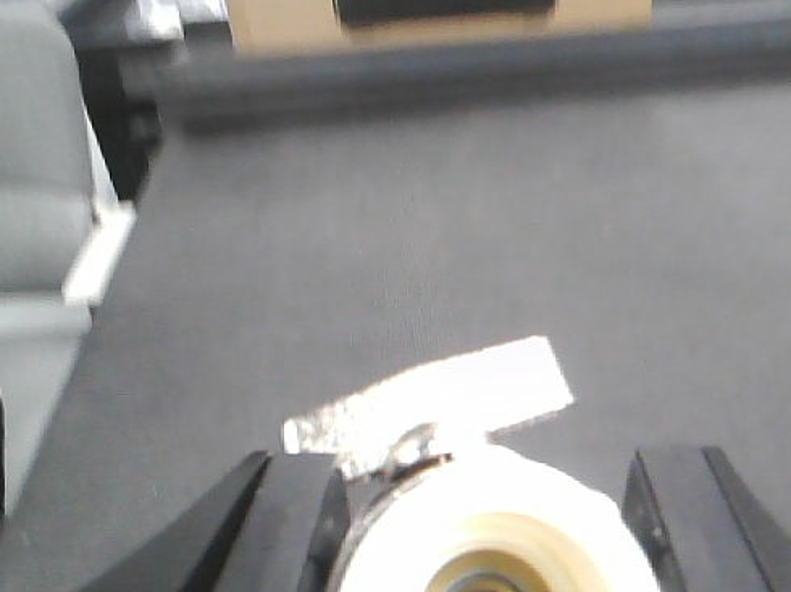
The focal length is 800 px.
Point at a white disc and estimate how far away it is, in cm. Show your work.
Pixel: (493, 533)
Edges: (341, 570), (651, 570)
Apparent span = 651 - 341 = 310 px
Real span: about 3.6 cm
Distance = focal length * real span / apparent span = 800 * 3.6 / 310 = 9.3 cm
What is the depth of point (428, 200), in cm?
75.3
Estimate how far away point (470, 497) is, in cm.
10.4
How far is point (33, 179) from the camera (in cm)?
109.1
